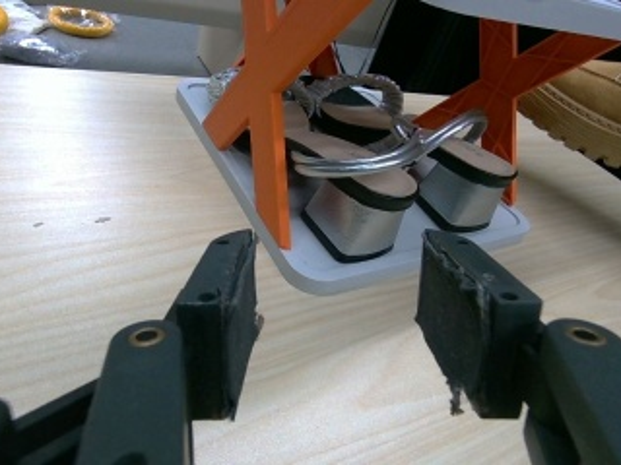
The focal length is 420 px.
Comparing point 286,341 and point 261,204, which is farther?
point 261,204

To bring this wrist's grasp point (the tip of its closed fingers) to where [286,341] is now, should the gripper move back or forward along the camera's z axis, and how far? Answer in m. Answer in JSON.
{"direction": "forward", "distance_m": 0.105}

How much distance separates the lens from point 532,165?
19.62 inches

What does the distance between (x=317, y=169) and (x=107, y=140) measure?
17.9 centimetres

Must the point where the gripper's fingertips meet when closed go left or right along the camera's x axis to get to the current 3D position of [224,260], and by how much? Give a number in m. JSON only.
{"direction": "left", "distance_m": 0.026}

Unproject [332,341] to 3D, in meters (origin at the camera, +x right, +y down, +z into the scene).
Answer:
(0.012, 0.059, 0.227)

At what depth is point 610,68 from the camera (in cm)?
37.3

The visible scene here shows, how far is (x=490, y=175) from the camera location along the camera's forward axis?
293 mm

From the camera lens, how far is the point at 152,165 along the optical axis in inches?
11.66

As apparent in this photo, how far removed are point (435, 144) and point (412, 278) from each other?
0.299 ft

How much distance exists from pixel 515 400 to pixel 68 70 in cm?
41.6

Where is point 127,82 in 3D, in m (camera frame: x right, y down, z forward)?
(-0.166, -0.136, 0.376)

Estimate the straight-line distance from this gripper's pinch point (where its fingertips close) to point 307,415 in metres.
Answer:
0.109

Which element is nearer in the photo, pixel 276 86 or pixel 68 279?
pixel 68 279

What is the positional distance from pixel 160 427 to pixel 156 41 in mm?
2314

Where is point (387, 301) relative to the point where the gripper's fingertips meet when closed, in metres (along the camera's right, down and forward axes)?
(0.039, 0.035, 0.148)

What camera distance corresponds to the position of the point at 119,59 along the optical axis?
5.819ft

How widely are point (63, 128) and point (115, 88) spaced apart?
0.267 feet

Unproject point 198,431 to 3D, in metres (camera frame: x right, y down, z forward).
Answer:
(-0.046, 0.082, 0.173)

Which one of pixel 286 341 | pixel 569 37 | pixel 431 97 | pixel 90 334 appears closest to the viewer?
pixel 90 334

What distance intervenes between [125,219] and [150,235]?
0.019 meters

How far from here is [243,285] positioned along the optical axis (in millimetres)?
84

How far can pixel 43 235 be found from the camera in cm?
22.3

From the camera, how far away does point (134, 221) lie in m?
0.250

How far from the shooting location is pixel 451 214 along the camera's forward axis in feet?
1.036

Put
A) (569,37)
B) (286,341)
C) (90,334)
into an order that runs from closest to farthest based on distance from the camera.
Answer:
1. (90,334)
2. (286,341)
3. (569,37)

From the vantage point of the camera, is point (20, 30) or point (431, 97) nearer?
point (431, 97)
